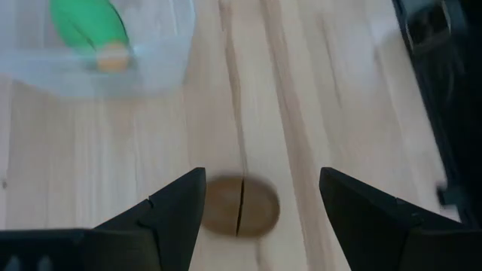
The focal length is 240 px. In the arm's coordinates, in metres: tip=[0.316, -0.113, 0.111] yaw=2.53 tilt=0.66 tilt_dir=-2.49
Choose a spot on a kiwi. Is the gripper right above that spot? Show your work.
Kiwi: pixel (242, 206)
Spot straight below the gripper: (233, 191)
Offset right in the picture ≈ 0.007 m
Offset up in the picture ≈ -0.011 m
Picture right, in the arm's axes = (cos(yaw), sin(yaw)) = (cos(2.53), sin(2.53)) = (-0.819, 0.574)
Picture up, in the arm's axes = (-sin(yaw), cos(yaw)) = (-0.574, -0.819)
Move = offset right × picture right + offset up × picture up = 0.007 × (-0.819, 0.574) + (-0.011) × (-0.574, -0.819) = (0.001, 0.013) m
New position = tip + move = (0.316, -0.113) + (0.001, 0.013) = (0.317, -0.100) m
Distance to move = √(0.001² + 0.013²) = 0.013 m
Lined up (within 0.02 m)? 0.013 < 0.02, so yes
